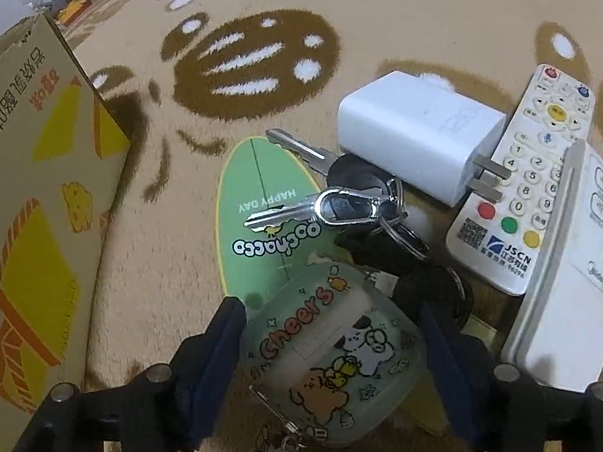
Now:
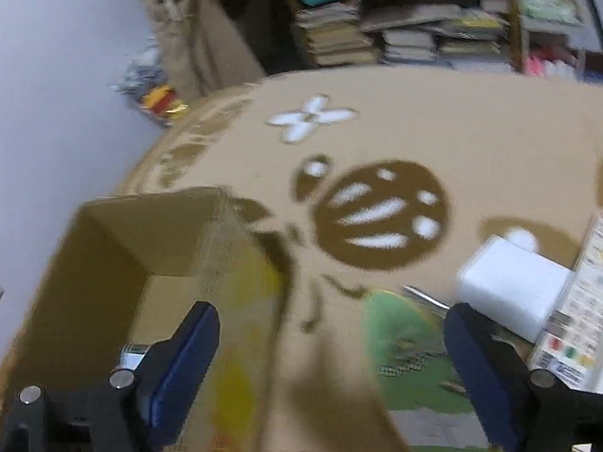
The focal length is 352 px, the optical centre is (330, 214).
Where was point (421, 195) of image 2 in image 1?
[307, 39]
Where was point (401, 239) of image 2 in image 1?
[275, 83]
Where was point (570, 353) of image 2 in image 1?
[510, 226]
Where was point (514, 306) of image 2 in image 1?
[416, 144]
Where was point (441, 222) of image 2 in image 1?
[328, 64]
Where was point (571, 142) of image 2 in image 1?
[504, 5]
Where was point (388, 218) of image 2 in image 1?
[262, 63]
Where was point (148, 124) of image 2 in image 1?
hidden
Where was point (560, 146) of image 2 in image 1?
[489, 6]
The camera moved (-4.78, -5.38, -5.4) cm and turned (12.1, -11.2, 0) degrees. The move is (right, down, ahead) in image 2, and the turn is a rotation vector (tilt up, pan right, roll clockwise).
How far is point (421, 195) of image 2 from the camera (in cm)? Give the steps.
Match in image 1: (307, 39)
Lens distortion: too large to triangulate
Estimated depth ≈ 28.8 cm
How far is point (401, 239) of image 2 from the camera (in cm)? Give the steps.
Match in image 1: (275, 83)
Lens distortion: too large to triangulate
Estimated depth ≈ 26.7 cm
